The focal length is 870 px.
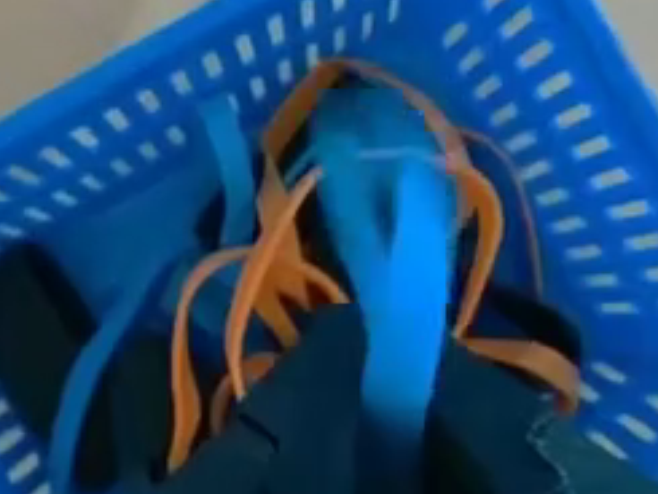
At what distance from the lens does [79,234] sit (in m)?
0.201

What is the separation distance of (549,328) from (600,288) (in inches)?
0.75

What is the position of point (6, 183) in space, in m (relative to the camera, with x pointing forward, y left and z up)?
(0.161, 0.061, 0.012)

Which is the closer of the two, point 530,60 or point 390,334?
point 390,334

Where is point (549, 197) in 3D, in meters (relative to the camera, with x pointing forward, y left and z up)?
(0.193, -0.048, 0.011)

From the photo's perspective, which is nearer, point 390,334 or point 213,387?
point 390,334

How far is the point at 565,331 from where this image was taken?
0.594 feet

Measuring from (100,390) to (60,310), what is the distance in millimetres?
20

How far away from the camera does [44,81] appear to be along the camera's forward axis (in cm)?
20.3

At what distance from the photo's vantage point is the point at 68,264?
200 millimetres

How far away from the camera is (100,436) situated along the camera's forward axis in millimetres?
184

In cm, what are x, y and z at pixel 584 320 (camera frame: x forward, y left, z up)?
(20.3, -5.8, -1.7)

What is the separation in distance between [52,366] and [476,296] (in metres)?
0.089

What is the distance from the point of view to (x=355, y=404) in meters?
0.079

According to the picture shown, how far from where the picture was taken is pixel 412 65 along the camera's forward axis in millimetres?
206

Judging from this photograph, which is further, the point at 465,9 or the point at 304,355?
the point at 465,9

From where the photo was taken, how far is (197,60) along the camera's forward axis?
0.158 m

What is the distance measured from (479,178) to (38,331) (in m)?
0.097

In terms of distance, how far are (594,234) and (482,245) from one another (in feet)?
0.093

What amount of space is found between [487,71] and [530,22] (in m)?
0.025

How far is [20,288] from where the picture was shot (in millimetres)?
184
